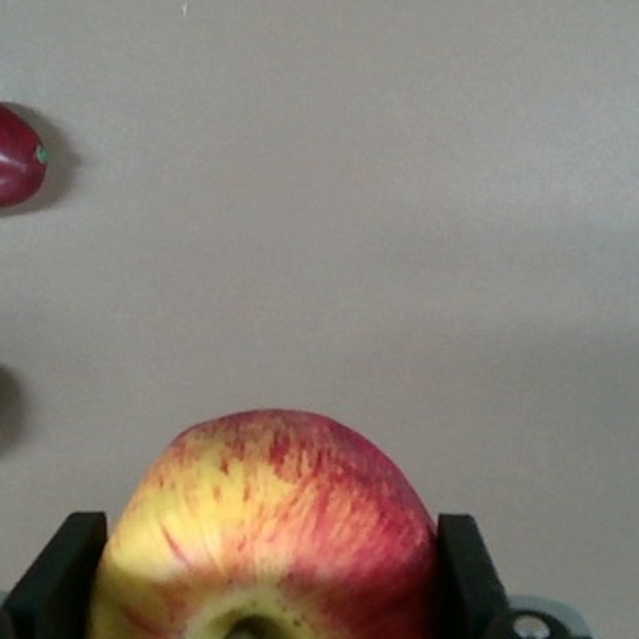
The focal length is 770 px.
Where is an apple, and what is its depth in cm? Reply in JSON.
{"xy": [265, 588], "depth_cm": 12.1}
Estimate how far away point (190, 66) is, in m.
0.433
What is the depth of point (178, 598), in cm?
12.0
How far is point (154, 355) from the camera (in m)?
0.452
